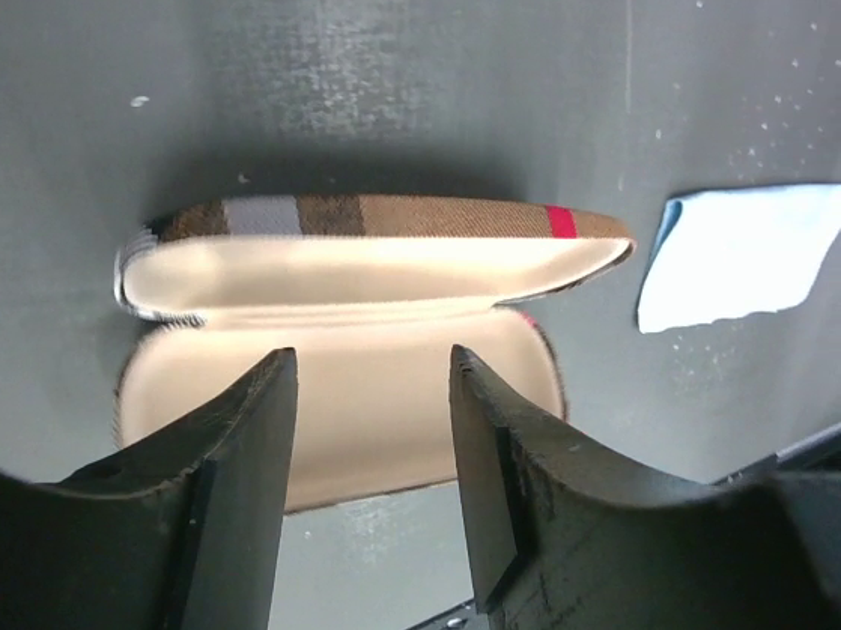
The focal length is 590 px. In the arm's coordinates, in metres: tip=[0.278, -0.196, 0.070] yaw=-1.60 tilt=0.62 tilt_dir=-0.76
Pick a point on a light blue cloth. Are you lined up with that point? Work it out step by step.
Light blue cloth: at (739, 253)
Spot straight below the gripper: (314, 299)
Gap right in the image ≈ 0.230 m
Gap up in the image ≈ -0.027 m (measured parallel to the ground, though from here the point appears above the landing spot)
Image right, in the arm's axes = (cos(yaw), sin(yaw)) = (cos(-1.60), sin(-1.60)) = (-0.029, -1.000)
Image up, in the arm's axes = (-sin(yaw), cos(yaw)) = (1.000, -0.029)
Move = gap right * image right + gap up * image up = 0.230 * (-0.029, -1.000) + (-0.027) * (1.000, -0.029) = (-0.034, -0.229) m
Goal = tip + move = (0.278, -0.196) + (-0.034, -0.229) = (0.244, -0.425) m
Length of the move = sqrt((-0.034)^2 + (-0.229)^2) = 0.232 m
Lined up (within 0.02 m)? 0.232 >= 0.02, so no
